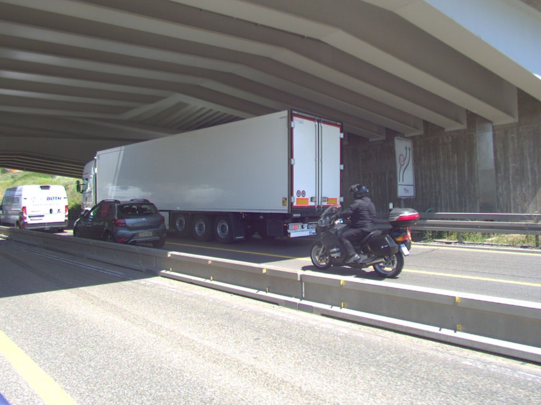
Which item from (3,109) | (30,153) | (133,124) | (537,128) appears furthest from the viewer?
(30,153)

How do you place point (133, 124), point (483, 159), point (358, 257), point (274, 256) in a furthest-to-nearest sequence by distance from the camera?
point (133, 124) > point (483, 159) > point (274, 256) > point (358, 257)

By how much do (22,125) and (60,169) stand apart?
1055 cm

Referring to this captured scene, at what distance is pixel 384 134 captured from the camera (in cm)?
1831

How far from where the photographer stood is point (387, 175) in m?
18.3

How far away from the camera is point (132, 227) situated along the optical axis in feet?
36.2

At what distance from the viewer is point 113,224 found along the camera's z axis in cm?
1119

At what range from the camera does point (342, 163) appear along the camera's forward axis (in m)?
11.4

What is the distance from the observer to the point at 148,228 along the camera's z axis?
11207 millimetres

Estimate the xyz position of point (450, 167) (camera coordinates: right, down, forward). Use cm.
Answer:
(786, -149, 1624)

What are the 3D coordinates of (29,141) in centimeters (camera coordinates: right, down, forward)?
(-1926, -478, 3105)

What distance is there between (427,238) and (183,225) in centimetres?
1006

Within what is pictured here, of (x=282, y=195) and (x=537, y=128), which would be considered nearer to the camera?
(x=282, y=195)

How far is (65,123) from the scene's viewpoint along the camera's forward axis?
2661 cm

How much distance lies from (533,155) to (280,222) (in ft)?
32.8

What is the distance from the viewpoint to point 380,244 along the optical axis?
678 centimetres

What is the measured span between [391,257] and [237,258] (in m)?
4.42

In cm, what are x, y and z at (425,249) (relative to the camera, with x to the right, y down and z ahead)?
(261, 77, 629)

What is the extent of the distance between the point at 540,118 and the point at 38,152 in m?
33.8

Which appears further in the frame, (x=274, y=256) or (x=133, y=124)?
(x=133, y=124)

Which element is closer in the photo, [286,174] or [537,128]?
[286,174]

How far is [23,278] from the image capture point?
8.15m

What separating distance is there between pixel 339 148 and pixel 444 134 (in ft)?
24.9
